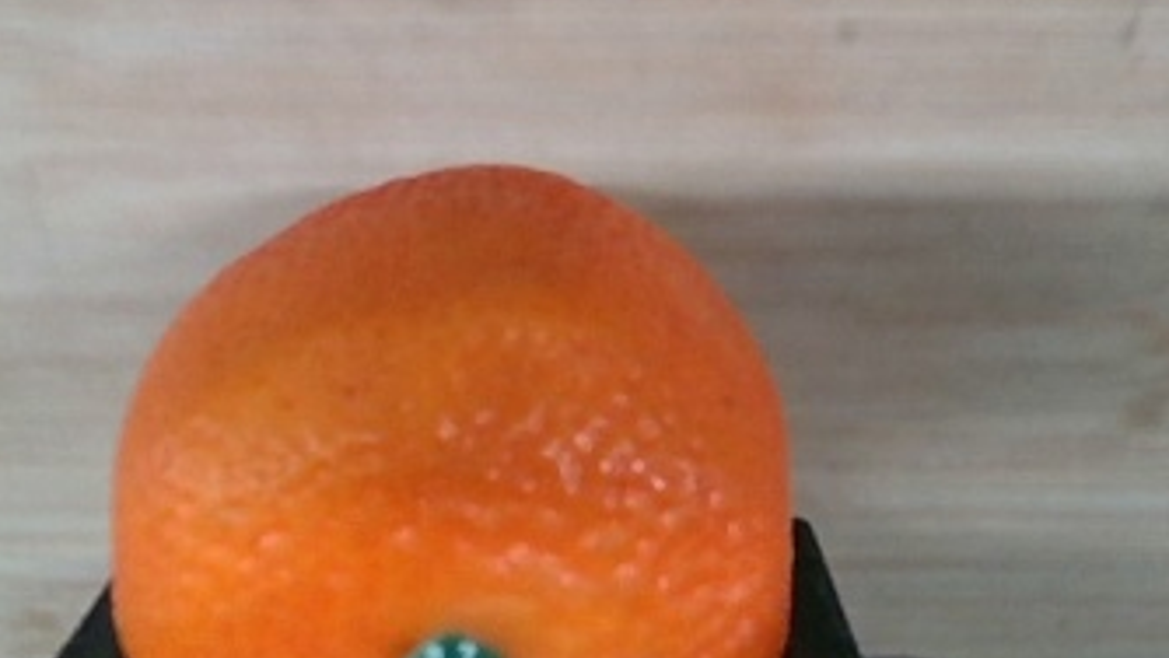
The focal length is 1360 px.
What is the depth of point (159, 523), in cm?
11.9
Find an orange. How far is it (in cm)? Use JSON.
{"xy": [453, 481], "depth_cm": 11.3}
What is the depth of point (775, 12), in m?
0.173
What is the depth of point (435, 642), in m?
0.112
